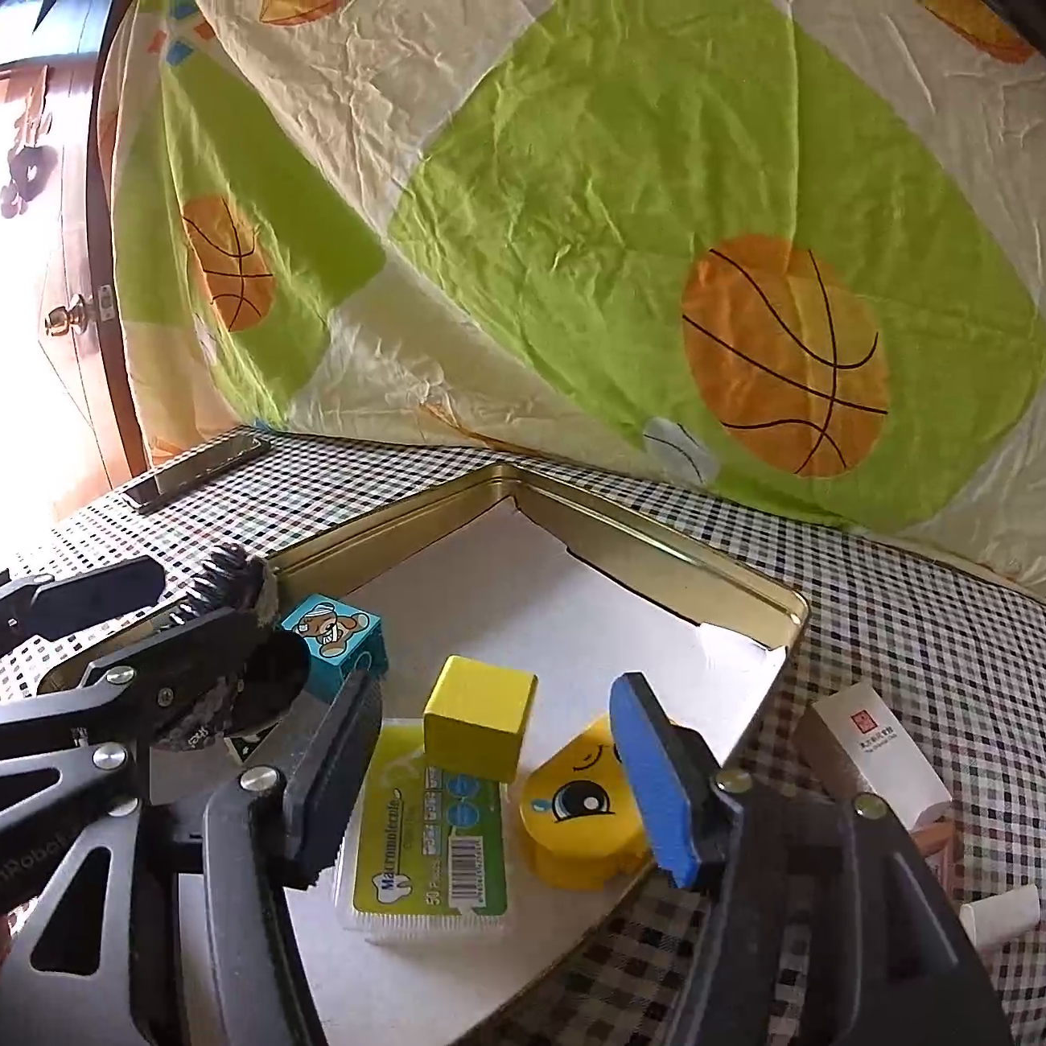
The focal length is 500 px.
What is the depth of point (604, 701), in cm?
20.2
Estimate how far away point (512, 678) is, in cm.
14.5
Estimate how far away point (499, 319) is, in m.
0.343
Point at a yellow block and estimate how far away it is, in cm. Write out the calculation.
Position in the image: (476, 713)
Edge pixels: (425, 707), (524, 730)
Size in the image = sqrt((524 - 425)^2 + (730 - 707)^2) = 102 px
Actual size ≈ 2.9 cm
Distance from the camera = focal length * actual size / size in the image = 500 * 2.9 / 102 = 14.2 cm
